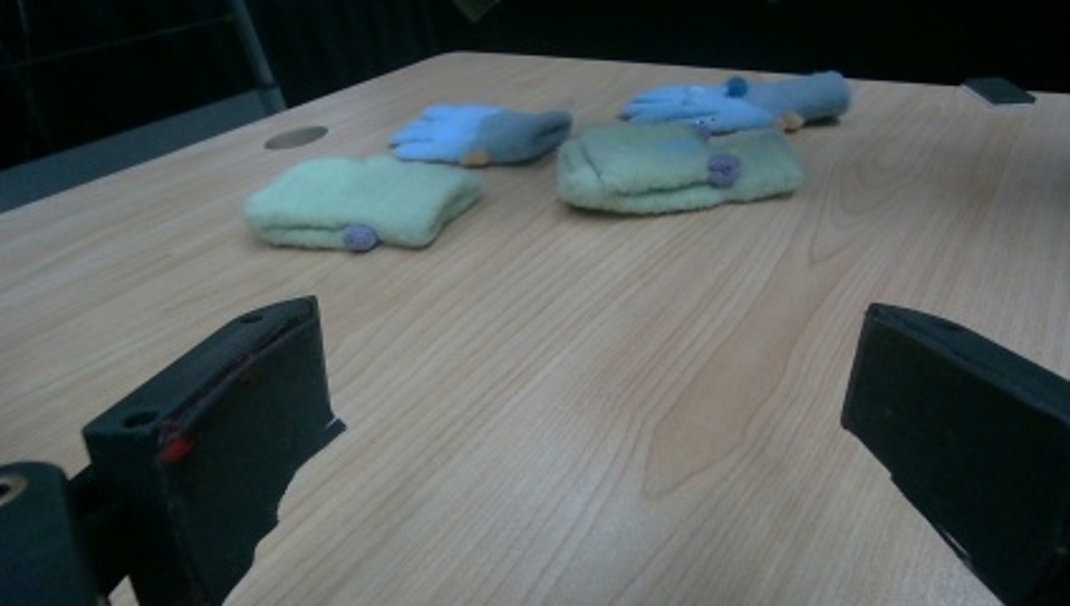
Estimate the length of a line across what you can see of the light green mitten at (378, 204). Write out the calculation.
Actual size ≈ 11.5 cm
Endpoints: (246, 204), (473, 204)
Size in the image = 473 − 246 = 227 px
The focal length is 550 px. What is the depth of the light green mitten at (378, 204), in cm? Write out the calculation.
Distance = focal length × actual size / size in the image = 550 × 11.5 / 227 = 27.9 cm
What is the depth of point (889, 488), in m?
0.138
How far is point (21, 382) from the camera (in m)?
0.217
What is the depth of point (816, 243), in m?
0.230
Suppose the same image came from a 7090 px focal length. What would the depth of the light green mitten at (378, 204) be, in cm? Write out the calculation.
Distance = focal length × actual size / size in the image = 7090 × 11.5 / 227 = 359.2 cm
